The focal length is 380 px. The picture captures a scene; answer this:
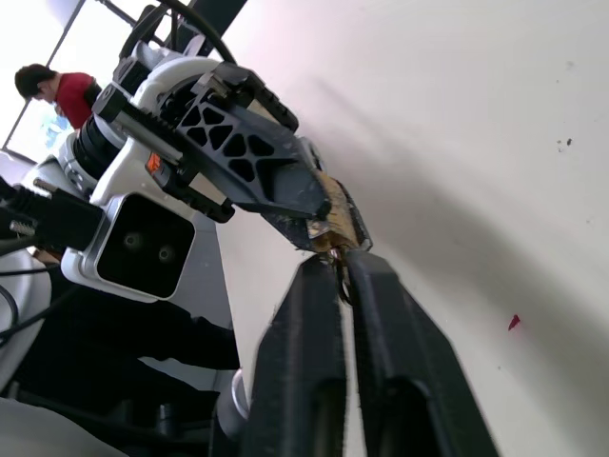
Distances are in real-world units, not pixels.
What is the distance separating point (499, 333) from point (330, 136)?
18.8cm

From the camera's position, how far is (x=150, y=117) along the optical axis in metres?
0.144

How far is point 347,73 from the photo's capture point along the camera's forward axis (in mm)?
305

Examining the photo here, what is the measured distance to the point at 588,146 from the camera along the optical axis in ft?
0.516

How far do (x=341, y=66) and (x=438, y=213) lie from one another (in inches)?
7.09

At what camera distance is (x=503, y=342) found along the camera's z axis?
0.153 m

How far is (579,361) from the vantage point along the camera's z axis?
0.134 m

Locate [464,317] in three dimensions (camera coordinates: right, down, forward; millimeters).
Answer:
(73, 41, 167)

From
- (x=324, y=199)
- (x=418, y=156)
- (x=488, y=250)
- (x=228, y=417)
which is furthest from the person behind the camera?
(x=228, y=417)

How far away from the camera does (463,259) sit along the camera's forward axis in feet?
0.584

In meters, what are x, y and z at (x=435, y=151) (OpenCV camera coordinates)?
(0.076, -0.043, 0.213)

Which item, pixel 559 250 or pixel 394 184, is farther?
pixel 394 184

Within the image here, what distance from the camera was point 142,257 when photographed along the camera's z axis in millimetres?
163

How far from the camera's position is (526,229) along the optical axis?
0.535 feet

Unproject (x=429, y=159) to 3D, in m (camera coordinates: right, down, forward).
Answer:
(0.073, -0.039, 0.214)

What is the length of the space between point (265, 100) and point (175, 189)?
0.063 m

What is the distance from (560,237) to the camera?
0.153 metres

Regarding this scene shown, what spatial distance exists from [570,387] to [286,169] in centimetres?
12.8

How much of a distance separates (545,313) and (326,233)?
0.107 m

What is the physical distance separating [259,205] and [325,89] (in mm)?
234

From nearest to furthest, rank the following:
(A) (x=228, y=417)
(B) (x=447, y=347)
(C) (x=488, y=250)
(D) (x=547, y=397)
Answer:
(B) (x=447, y=347)
(D) (x=547, y=397)
(C) (x=488, y=250)
(A) (x=228, y=417)

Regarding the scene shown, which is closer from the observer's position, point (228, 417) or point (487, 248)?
point (487, 248)
